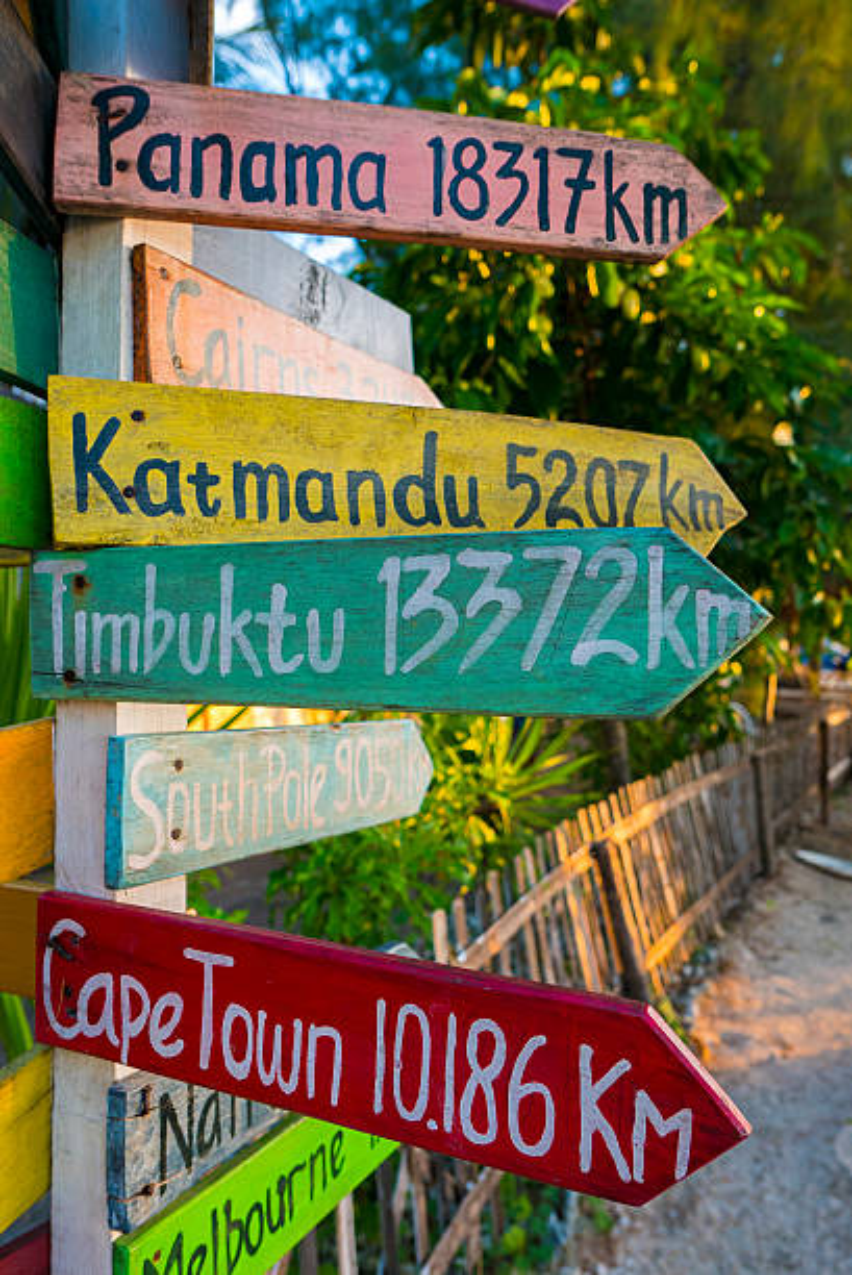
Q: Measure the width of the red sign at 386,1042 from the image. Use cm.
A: 13.6
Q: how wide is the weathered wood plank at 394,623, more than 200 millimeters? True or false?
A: False
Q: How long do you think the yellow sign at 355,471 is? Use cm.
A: 58.5
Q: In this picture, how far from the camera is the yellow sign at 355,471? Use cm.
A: 102.4
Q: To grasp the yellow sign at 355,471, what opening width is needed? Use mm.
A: 115
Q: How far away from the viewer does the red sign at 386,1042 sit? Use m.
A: 0.922
